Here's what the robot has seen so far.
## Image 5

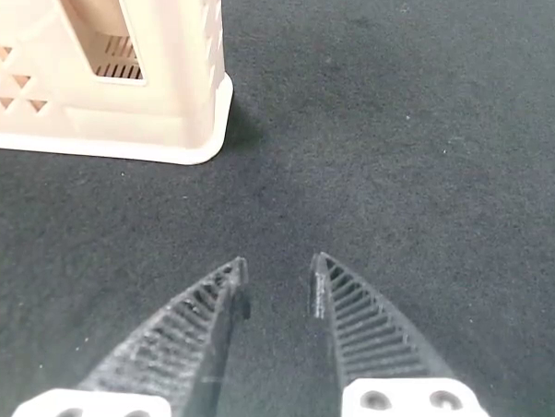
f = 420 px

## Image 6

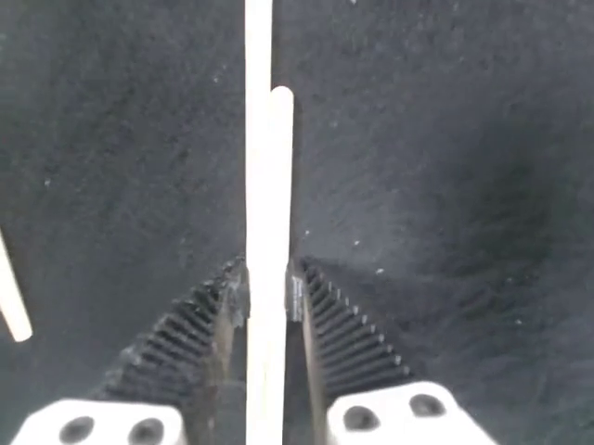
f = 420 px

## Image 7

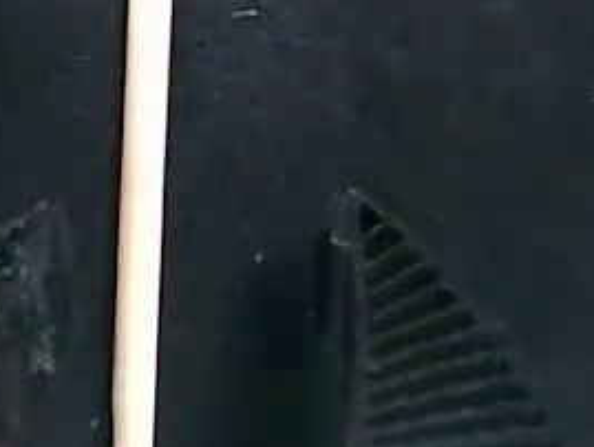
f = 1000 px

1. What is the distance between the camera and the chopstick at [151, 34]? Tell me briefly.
Close to 13.7cm.
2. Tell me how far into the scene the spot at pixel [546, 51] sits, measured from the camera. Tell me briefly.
Maybe 14.3cm.
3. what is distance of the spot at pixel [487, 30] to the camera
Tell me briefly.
14.2cm or so.
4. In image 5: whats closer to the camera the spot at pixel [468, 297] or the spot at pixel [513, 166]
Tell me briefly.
The spot at pixel [468, 297], it seems.
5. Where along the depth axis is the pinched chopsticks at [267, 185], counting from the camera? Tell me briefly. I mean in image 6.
About 11.4cm from the camera.
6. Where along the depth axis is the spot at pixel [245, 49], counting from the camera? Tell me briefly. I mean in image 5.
That's 25.3cm.
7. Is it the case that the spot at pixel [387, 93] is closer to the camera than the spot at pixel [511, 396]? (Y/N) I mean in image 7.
N.
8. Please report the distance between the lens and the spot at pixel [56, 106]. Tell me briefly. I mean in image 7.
The depth is 13.7cm.
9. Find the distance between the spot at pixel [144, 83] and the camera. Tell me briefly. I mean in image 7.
Maybe 13.8cm.
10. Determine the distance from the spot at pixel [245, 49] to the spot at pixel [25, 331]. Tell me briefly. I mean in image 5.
18.8cm
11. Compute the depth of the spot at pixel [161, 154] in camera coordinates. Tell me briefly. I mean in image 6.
Looks like 11.0cm.
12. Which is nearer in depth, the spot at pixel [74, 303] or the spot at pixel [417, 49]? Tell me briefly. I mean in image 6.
The spot at pixel [417, 49], by the look of it.
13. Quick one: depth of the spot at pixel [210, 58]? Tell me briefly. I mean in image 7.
About 13.9cm from the camera.
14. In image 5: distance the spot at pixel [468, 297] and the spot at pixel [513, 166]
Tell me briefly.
~7.8cm
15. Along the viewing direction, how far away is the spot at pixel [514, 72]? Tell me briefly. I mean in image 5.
The depth is 25.0cm.
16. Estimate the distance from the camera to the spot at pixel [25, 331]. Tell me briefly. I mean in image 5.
Maybe 18.2cm.
